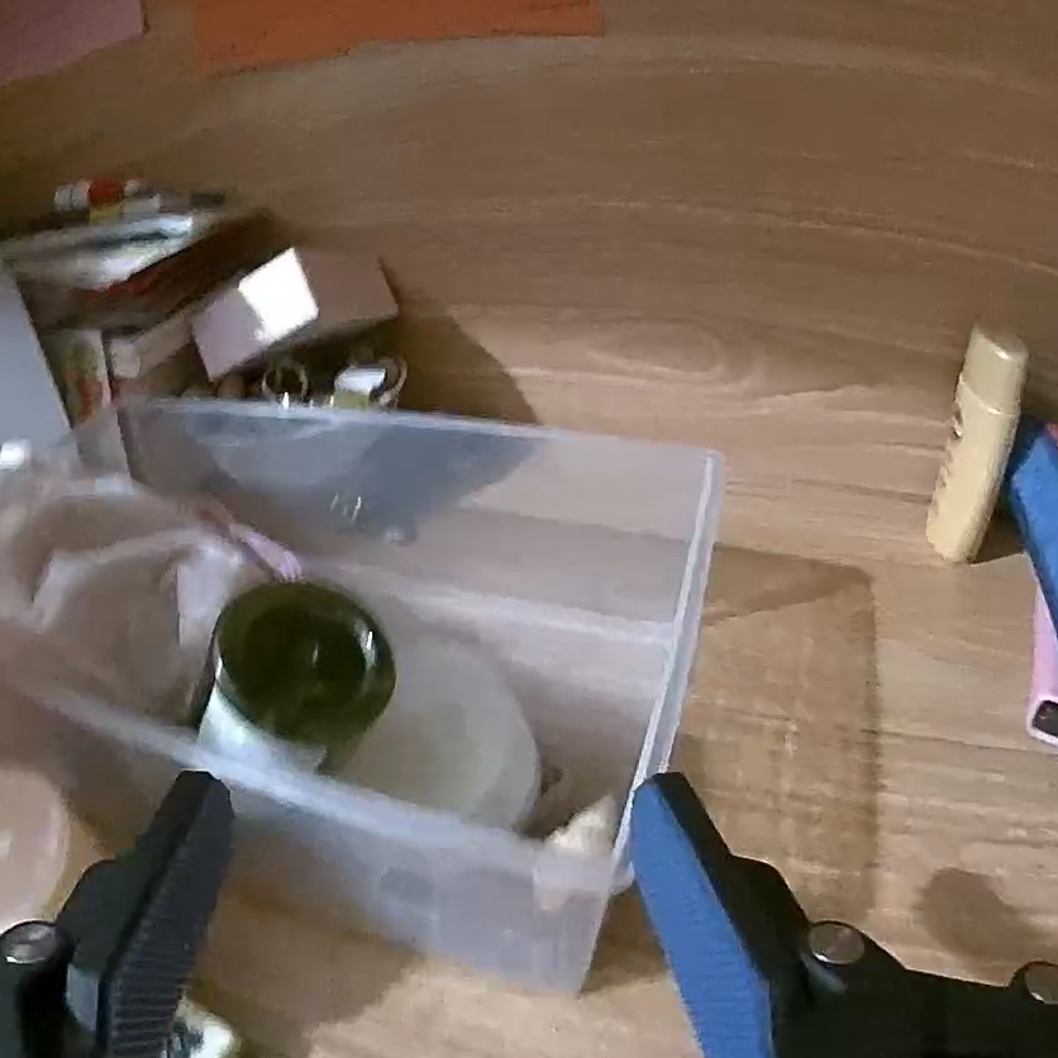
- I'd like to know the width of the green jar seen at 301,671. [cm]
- Something like 3.9 centimeters.
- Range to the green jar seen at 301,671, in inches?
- That's 6.4 inches.
